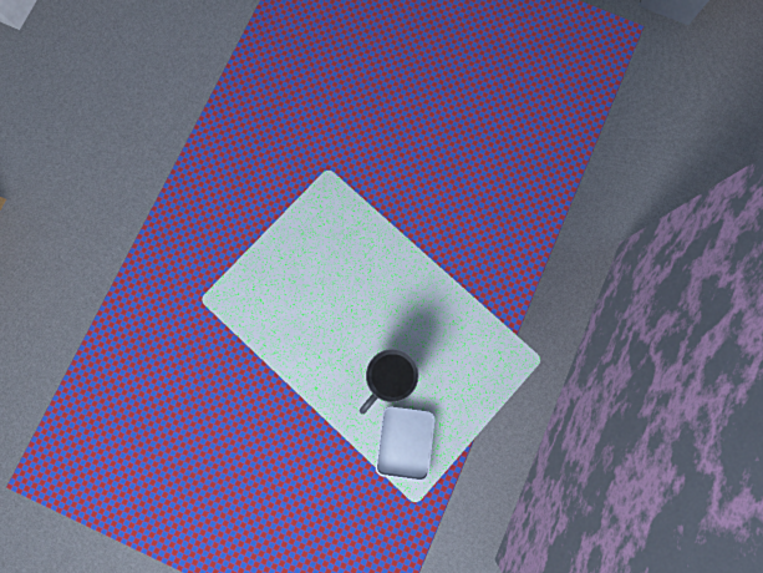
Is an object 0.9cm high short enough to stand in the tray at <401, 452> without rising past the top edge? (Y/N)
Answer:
Y
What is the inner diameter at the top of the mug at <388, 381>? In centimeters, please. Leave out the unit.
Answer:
6.9
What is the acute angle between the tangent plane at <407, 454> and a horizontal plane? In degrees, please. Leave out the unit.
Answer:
0
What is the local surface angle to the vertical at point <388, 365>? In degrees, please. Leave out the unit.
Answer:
90
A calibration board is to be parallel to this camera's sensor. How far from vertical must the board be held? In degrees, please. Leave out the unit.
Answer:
81
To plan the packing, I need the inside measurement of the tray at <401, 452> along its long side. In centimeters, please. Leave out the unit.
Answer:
9.5
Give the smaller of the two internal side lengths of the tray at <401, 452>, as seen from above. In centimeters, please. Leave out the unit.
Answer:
7.3
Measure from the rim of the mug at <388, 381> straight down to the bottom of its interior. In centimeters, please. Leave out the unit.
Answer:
8.7
